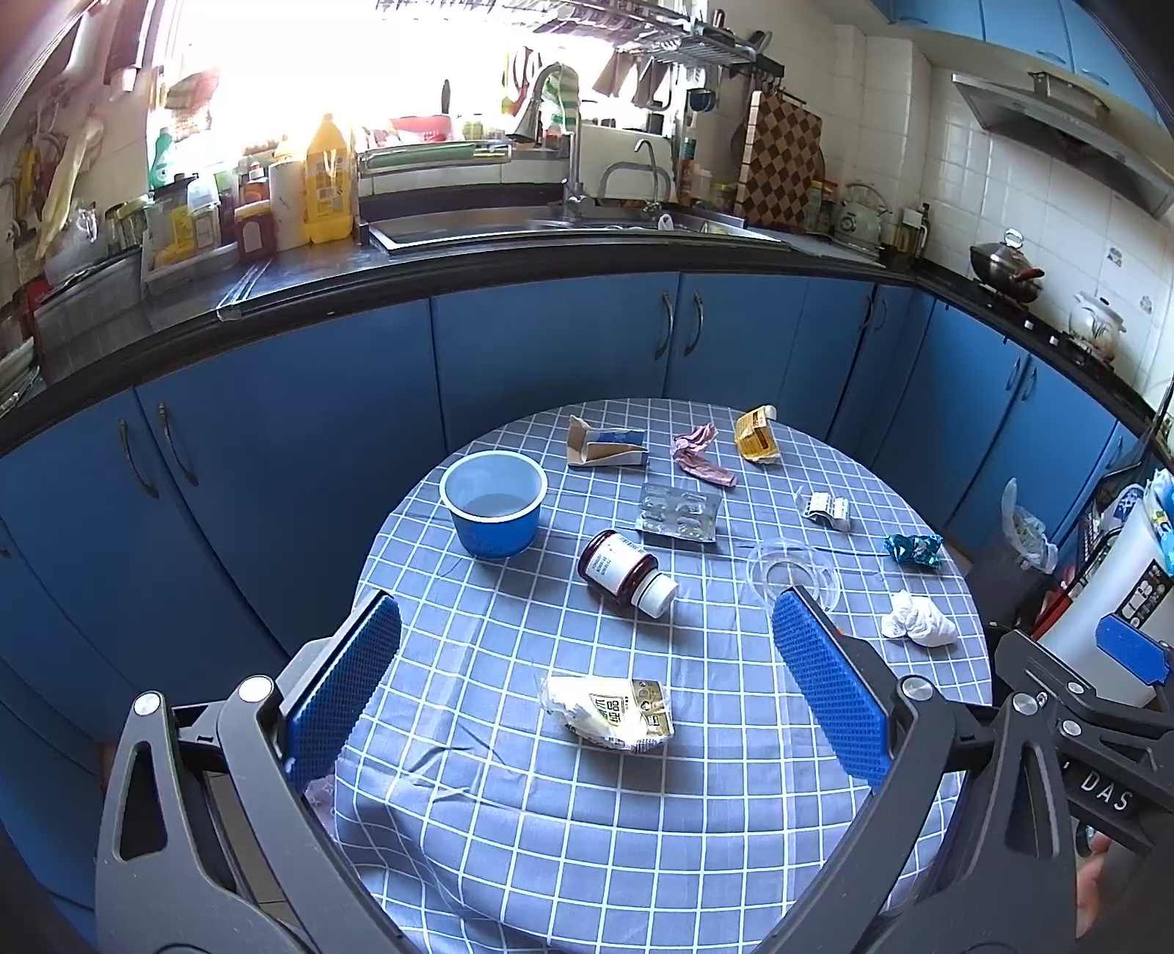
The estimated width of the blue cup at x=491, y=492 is eight centimetres.
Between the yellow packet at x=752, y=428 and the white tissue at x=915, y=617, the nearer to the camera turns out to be the white tissue.
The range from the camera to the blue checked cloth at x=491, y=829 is twenty centimetres.
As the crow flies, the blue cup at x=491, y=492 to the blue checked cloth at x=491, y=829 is twenty-eight centimetres.
